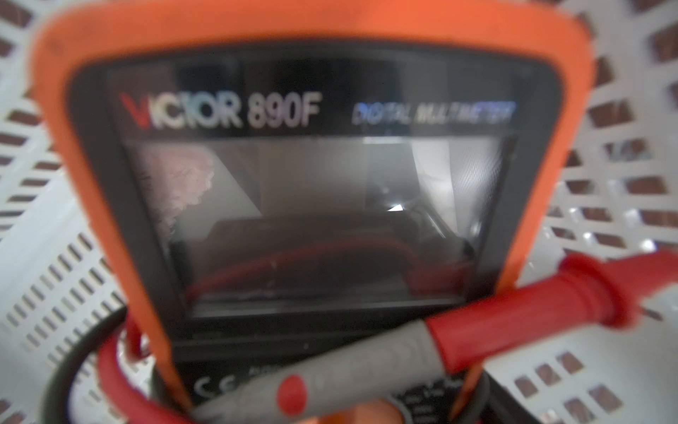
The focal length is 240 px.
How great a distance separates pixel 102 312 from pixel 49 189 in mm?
67

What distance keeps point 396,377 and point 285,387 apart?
0.026 metres

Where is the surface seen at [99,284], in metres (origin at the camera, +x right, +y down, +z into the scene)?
(-0.127, 0.036, 0.131)

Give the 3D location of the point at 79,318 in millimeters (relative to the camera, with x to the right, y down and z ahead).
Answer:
(-145, 57, 137)

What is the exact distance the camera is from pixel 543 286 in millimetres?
56

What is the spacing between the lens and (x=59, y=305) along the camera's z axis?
136 millimetres

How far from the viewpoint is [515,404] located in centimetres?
6.7

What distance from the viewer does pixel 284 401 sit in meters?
0.055

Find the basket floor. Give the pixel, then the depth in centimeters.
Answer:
[54,257], 12.7 centimeters

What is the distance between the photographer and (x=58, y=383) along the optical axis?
0.218 feet

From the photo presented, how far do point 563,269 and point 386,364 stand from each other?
50mm

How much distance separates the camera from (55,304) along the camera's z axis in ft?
0.444

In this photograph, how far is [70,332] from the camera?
14.0 cm

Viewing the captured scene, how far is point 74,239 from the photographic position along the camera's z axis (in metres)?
0.124

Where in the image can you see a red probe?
[513,316]
